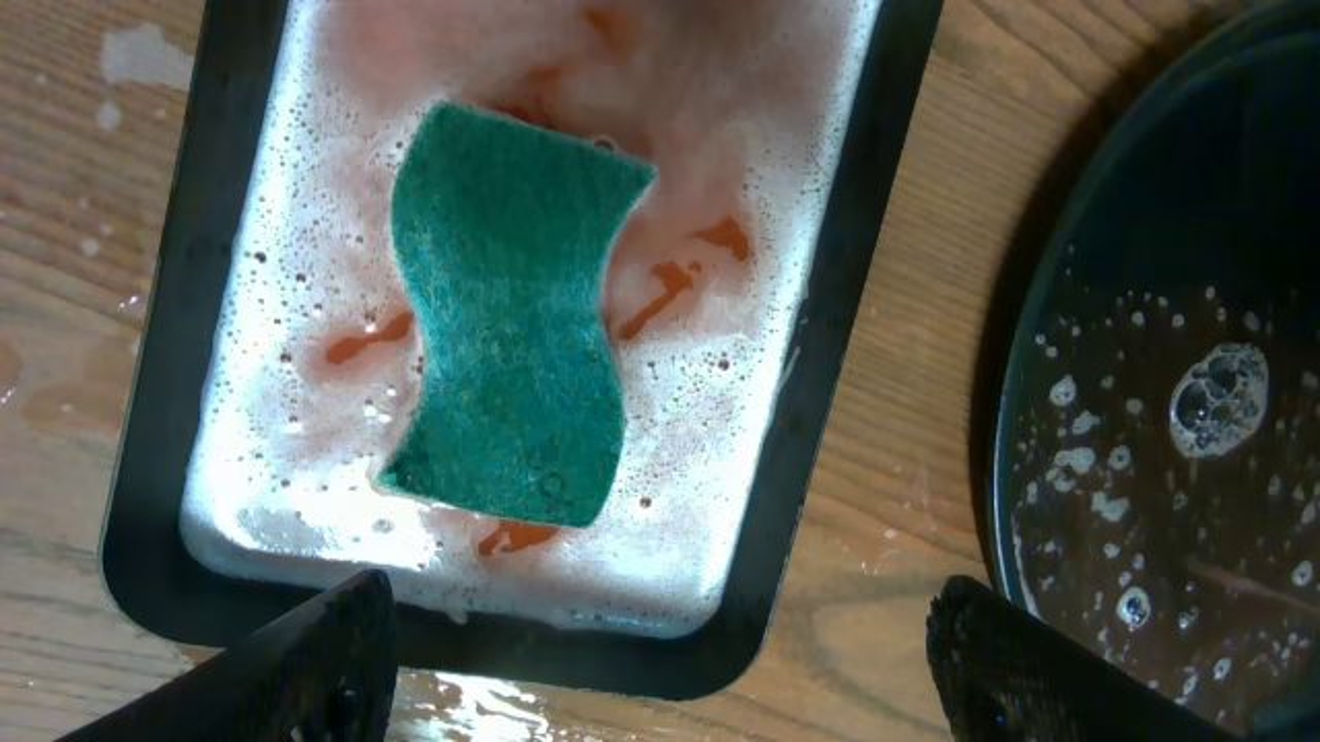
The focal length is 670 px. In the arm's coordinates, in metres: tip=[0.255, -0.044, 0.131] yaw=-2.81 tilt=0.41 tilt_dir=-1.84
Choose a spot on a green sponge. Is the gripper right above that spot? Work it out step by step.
Green sponge: at (516, 196)
Where the gripper would land: (573, 440)
Gap right in the picture ≈ -0.017 m
Gap up in the picture ≈ 0.071 m
Picture right, in the arm's axes = (cos(yaw), sin(yaw)) = (cos(-2.81), sin(-2.81)) = (-0.946, -0.326)
Picture up, in the arm's axes = (-sin(yaw), cos(yaw)) = (0.326, -0.946)
Move = gap right × picture right + gap up × picture up = -0.017 × (-0.946, -0.326) + 0.071 × (0.326, -0.946) = (0.039, -0.062) m
Goal = tip + move = (0.255, -0.044) + (0.039, -0.062) = (0.294, -0.106) m
Distance to move = √(0.039² + (-0.062)²) = 0.073 m
Lined up (within 0.02 m)? 0.073 ≥ 0.02, so no
